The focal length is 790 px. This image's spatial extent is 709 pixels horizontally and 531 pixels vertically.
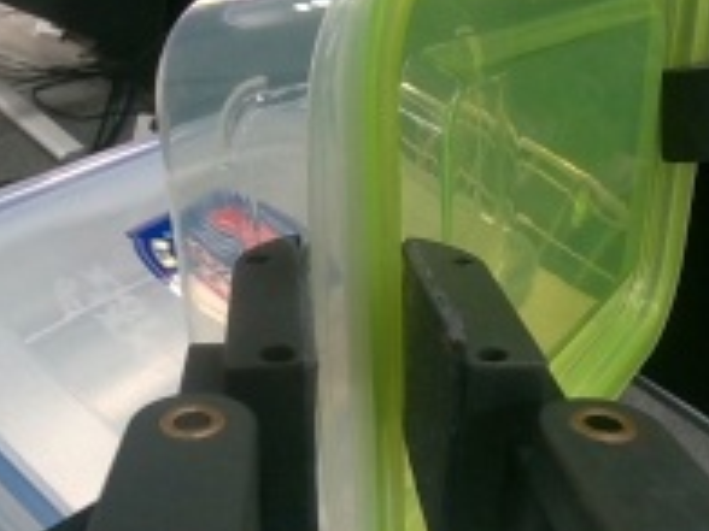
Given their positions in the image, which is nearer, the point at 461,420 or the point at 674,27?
the point at 461,420

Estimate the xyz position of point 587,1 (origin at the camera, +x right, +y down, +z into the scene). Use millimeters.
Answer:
(53, -60, 188)

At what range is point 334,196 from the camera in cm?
10.3

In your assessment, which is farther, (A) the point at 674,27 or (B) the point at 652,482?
(A) the point at 674,27

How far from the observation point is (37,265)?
19.9cm

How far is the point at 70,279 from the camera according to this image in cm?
19.8

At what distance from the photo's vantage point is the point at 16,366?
17.3 cm

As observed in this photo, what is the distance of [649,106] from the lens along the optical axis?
0.693ft

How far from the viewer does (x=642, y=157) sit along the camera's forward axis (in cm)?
22.0

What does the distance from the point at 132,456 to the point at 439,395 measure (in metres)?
0.036

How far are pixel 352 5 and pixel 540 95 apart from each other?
101 millimetres

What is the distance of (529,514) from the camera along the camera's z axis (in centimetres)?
7.9

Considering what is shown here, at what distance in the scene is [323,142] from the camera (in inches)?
4.04

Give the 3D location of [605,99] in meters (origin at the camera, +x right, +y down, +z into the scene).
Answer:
(0.062, -0.041, 0.204)

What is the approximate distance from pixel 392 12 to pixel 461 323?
41 mm

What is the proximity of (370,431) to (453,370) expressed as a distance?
1.06 inches

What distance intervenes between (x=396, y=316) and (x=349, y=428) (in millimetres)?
17

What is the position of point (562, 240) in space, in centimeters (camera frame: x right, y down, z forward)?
(5.4, -0.6, 21.3)

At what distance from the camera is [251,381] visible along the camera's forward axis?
0.079m

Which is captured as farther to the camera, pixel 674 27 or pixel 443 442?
pixel 674 27

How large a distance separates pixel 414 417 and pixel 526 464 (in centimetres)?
2.3
